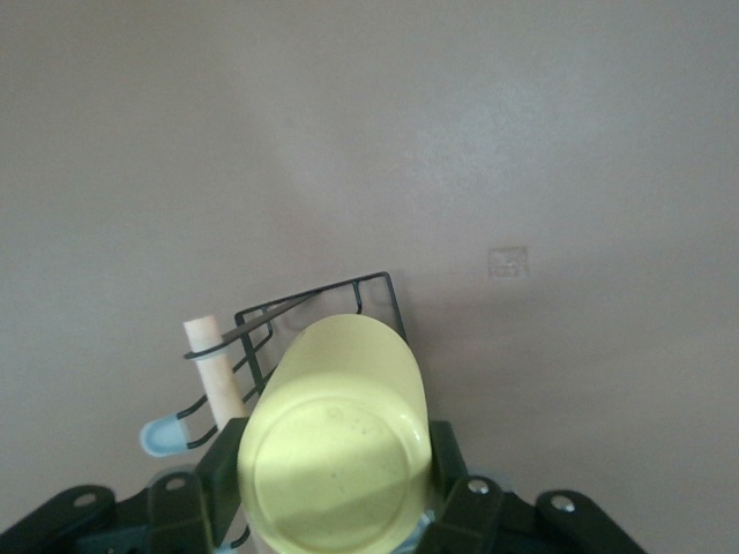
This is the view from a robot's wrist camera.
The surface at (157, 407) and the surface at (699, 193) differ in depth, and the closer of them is the surface at (699, 193).
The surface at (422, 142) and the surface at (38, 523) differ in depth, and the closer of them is the surface at (38, 523).
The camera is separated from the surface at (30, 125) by 38.9 centimeters.
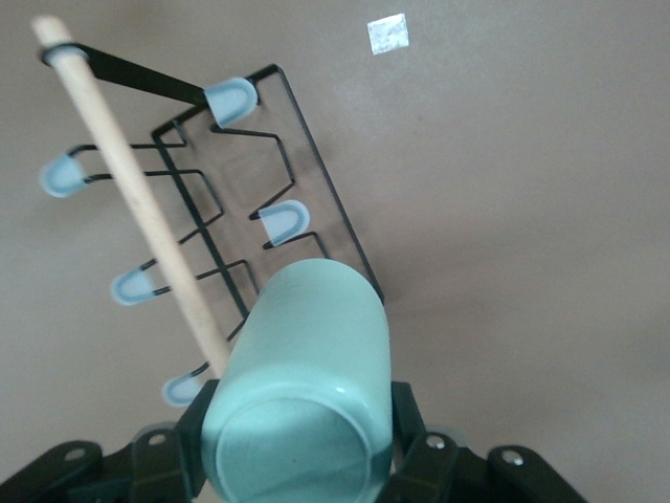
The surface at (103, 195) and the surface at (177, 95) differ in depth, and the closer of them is the surface at (177, 95).
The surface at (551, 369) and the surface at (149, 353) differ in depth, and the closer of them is the surface at (551, 369).
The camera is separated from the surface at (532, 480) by 9.5 centimeters.
